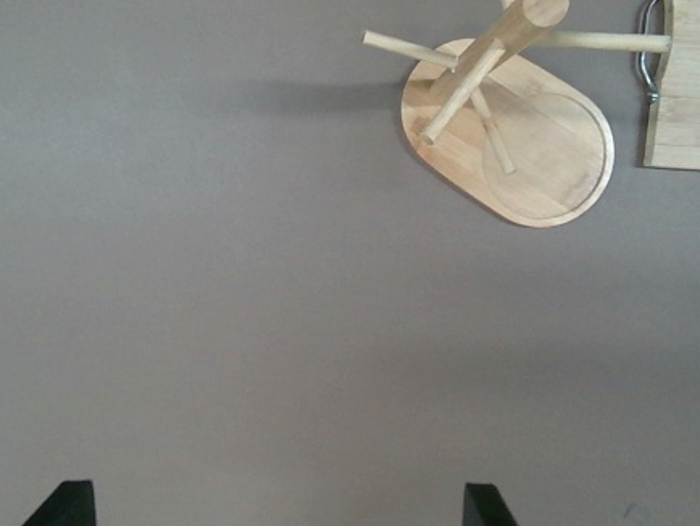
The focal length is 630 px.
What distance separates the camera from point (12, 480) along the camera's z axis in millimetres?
636

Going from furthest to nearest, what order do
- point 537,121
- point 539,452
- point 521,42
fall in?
point 539,452
point 537,121
point 521,42

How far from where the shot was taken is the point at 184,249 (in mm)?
621

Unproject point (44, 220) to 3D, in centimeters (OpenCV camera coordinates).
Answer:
(-30.7, -4.3, 61.1)

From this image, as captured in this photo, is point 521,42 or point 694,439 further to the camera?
point 694,439

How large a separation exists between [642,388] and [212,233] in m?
0.469

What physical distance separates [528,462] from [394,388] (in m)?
0.163

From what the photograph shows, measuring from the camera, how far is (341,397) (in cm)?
64.3

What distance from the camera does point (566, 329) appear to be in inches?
25.44

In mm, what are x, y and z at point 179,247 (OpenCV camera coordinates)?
(-171, -15, 620)

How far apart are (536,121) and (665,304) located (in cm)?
22.9

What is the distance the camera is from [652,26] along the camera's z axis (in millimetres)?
616

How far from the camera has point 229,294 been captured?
0.627m

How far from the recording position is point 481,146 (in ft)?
2.015

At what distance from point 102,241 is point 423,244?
322mm

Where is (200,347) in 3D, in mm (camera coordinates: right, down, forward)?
(-153, 87, 631)

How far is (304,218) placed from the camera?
2.044 feet

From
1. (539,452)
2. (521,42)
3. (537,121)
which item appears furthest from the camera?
(539,452)

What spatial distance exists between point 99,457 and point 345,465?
0.854ft

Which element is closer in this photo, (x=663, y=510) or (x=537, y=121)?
(x=537, y=121)

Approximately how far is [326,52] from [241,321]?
278mm

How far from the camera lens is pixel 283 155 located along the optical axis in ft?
2.022

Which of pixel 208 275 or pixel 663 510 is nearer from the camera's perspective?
pixel 208 275
